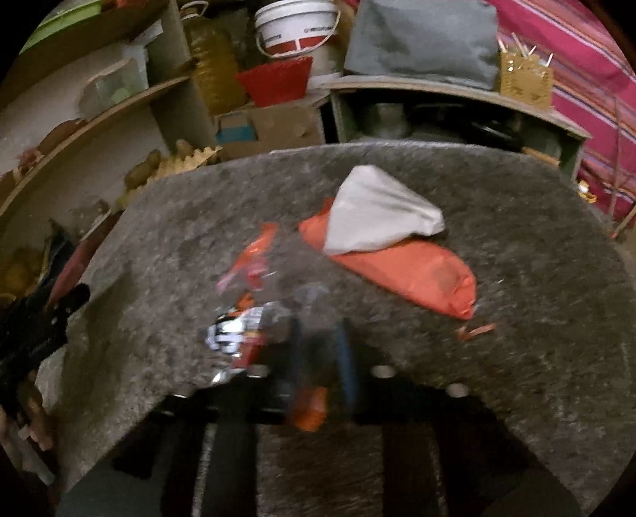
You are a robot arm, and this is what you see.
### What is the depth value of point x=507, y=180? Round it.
Looks like 21 centimetres.

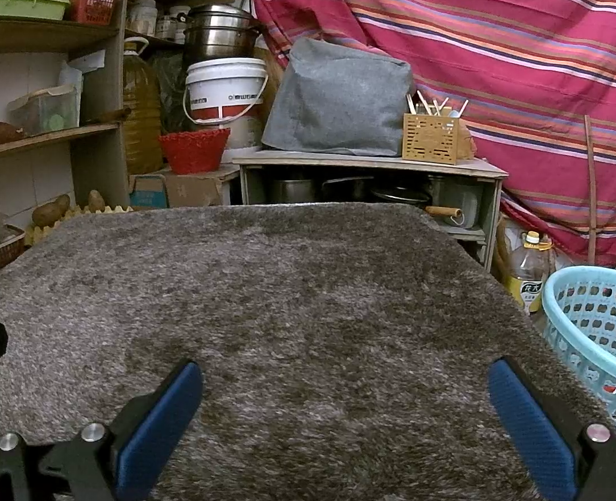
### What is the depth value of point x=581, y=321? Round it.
Looks like 36 centimetres.

